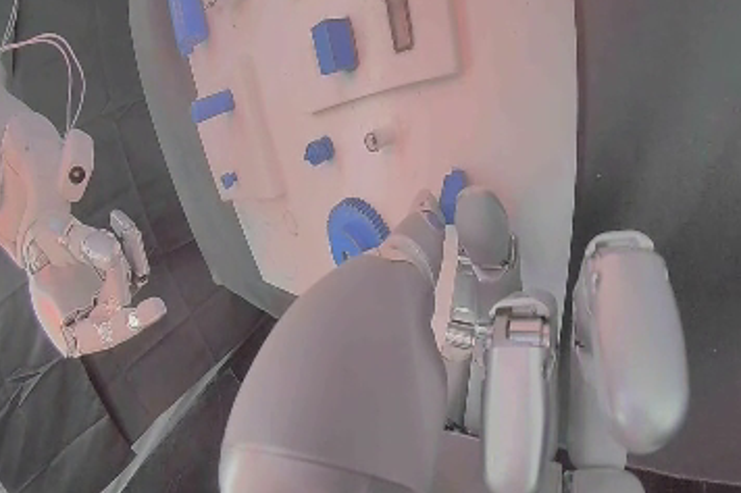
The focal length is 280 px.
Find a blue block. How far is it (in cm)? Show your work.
Location: (334, 36)
Edges: (329, 19), (340, 70)
Apparent size = √((340 − 329)² + (70 − 19)²) = 52 px
Real size ≈ 2.3 cm
Distance = focal length × real size / apparent size = 280 × 2.3 / 52 = 12.4 cm
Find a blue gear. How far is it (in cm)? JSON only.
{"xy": [356, 227], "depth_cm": 19.2}
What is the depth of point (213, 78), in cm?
23.3
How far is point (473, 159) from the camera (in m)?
0.138
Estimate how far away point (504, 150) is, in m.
0.127
